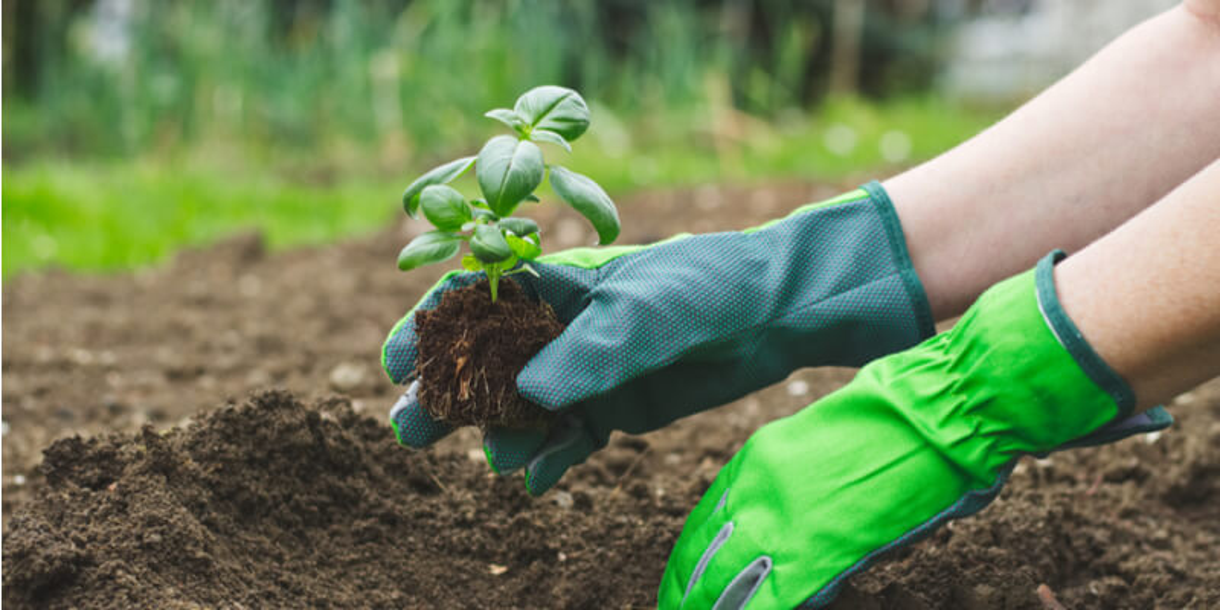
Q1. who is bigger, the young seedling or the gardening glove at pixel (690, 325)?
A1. the gardening glove

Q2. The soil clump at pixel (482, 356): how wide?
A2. 6.8 cm

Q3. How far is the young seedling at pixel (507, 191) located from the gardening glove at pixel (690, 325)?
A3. 10.8 cm

